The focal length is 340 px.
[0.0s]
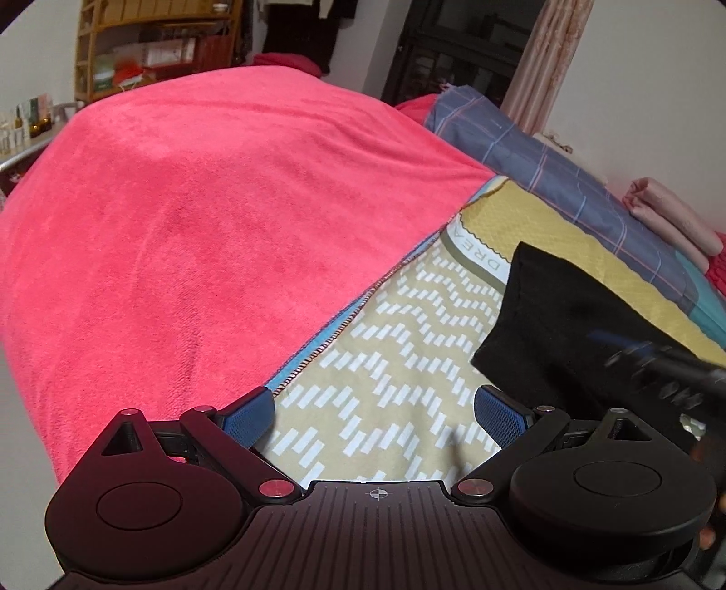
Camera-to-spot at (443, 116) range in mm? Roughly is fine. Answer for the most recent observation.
952 mm
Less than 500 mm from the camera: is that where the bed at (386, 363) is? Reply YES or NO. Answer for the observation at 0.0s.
YES
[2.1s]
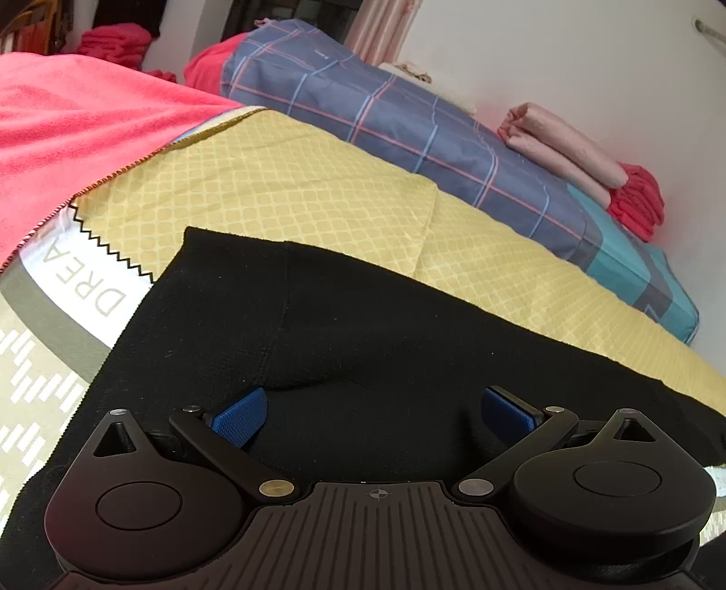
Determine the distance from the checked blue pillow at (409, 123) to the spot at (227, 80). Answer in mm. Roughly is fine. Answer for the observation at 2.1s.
467 mm
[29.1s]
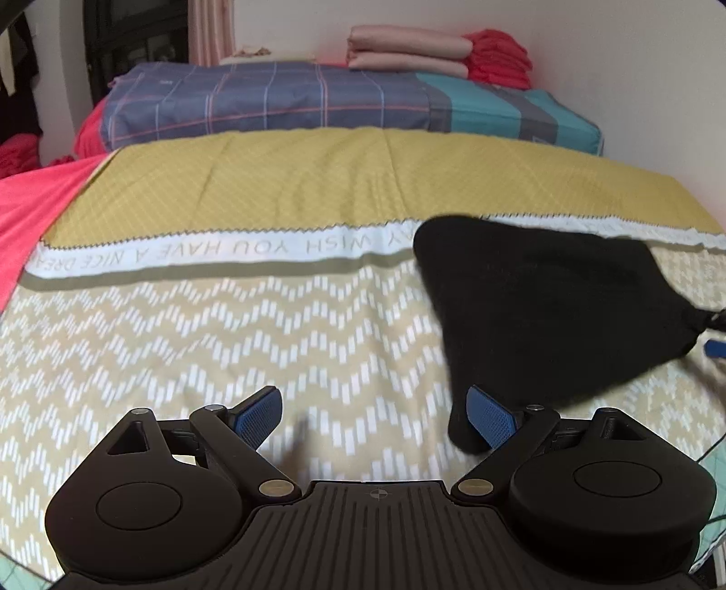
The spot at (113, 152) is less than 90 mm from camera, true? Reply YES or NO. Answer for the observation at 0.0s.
NO
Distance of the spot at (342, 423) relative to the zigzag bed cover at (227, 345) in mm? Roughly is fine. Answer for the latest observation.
102 mm
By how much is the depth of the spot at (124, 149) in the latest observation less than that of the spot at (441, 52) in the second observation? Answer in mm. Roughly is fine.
638 mm
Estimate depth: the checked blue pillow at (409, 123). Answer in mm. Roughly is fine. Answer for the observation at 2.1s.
704 mm
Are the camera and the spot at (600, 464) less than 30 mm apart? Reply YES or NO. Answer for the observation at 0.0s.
NO
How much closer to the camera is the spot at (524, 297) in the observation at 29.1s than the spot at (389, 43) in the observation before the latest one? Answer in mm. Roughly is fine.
869 mm
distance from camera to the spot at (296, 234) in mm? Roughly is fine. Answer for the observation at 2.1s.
221 mm
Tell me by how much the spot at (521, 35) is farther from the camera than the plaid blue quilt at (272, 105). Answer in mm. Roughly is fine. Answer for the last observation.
383 mm
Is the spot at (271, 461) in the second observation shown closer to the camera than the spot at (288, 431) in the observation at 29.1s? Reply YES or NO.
YES
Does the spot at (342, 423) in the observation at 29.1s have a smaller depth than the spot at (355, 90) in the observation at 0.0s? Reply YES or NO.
YES
